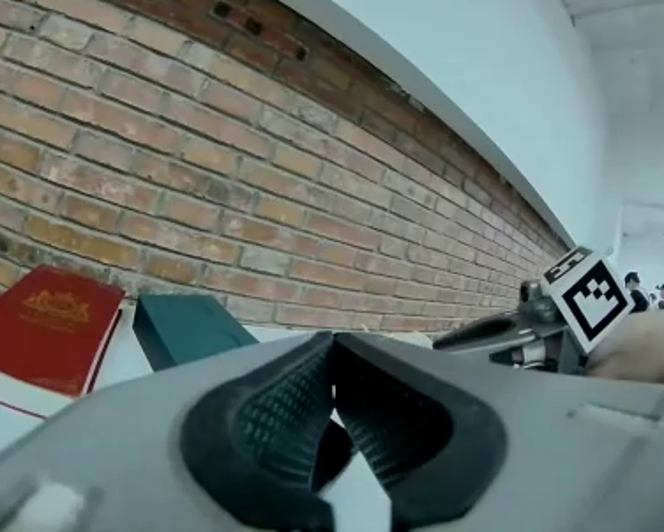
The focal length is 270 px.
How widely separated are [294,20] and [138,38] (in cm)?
32.9

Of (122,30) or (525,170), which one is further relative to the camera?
(525,170)

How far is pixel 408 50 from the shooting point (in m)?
0.435

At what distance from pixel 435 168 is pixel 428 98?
24.5 centimetres

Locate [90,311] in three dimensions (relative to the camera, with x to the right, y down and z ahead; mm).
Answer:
(-354, 86, 322)

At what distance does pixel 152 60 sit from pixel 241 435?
0.577 meters

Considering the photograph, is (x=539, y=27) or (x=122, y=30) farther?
(x=539, y=27)

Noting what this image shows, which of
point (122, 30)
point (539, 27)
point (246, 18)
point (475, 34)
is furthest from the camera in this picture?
point (539, 27)

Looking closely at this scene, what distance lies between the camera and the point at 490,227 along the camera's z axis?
103.6cm

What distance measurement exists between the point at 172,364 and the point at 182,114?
42.4 centimetres

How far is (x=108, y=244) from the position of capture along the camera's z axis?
1.359 ft

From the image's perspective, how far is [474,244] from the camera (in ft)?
3.284

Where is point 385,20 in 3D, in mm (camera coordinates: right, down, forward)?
(114, -484, 387)

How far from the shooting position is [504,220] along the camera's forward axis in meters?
1.093

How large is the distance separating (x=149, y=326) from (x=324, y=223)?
1.377ft

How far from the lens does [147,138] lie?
1.266 feet

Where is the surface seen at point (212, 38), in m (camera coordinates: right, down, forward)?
(-0.235, -0.430, 0.367)

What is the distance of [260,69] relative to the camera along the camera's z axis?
435 millimetres

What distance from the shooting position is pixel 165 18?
309 millimetres

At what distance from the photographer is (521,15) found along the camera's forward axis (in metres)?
0.616

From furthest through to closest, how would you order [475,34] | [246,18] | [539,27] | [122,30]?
1. [539,27]
2. [475,34]
3. [246,18]
4. [122,30]

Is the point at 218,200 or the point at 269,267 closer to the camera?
the point at 218,200

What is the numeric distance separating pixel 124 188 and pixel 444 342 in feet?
1.821
